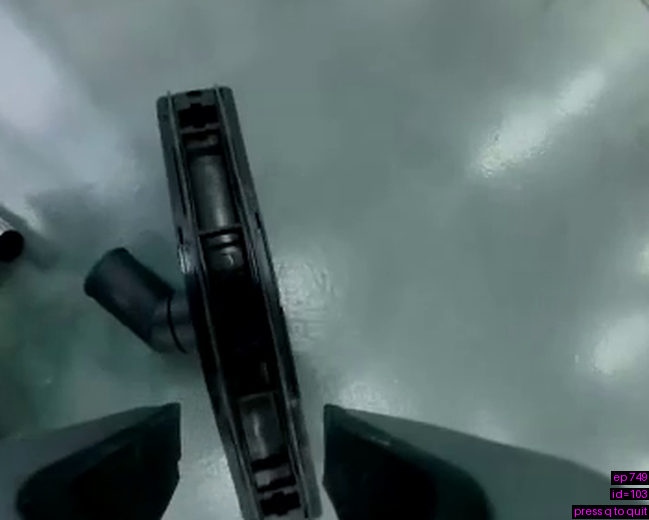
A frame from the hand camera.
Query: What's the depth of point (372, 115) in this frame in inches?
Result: 9.1
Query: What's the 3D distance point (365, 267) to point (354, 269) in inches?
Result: 0.3
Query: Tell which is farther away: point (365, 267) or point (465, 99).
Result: point (465, 99)
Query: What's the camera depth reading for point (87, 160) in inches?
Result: 7.4
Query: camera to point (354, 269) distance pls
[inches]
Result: 8.0
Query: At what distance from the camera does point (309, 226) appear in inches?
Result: 8.0
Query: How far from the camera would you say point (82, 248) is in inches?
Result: 6.7
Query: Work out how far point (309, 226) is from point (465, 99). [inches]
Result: 8.0
